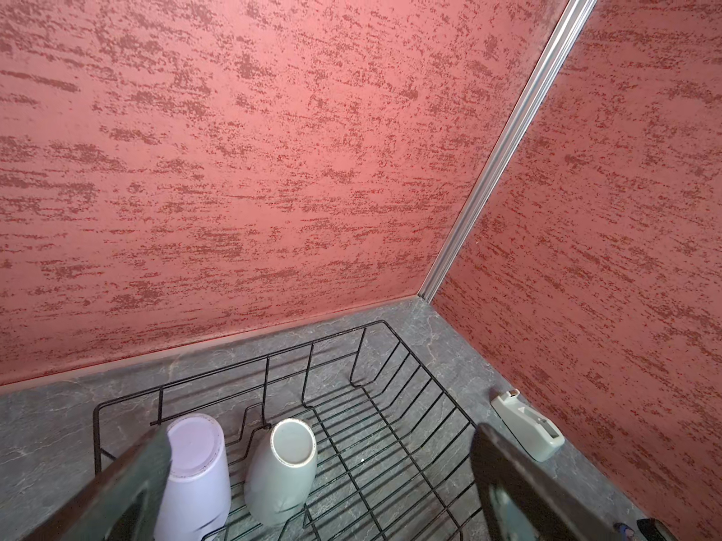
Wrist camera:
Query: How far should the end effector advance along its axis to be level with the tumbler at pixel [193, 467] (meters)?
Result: 0.10 meters
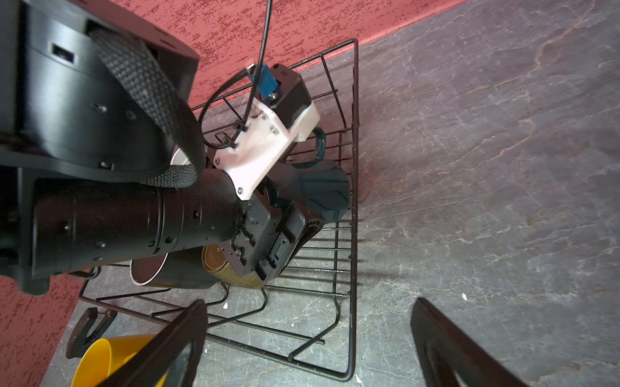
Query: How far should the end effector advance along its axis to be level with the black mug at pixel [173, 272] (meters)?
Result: 0.14 meters
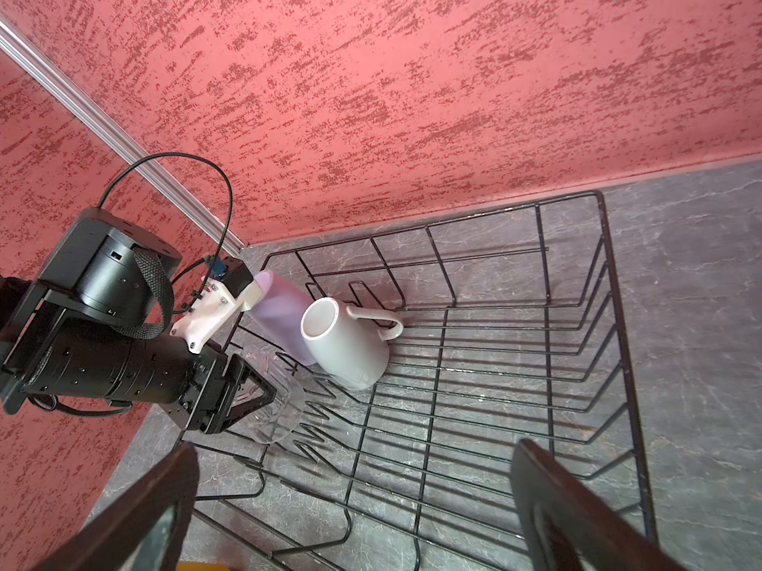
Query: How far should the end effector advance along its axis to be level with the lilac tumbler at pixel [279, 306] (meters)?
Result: 0.29 meters
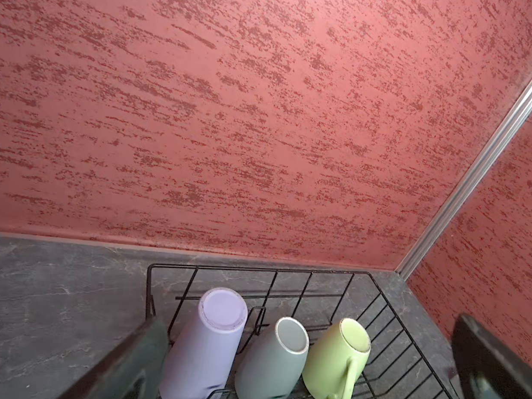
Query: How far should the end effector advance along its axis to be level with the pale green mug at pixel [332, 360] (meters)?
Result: 0.20 meters
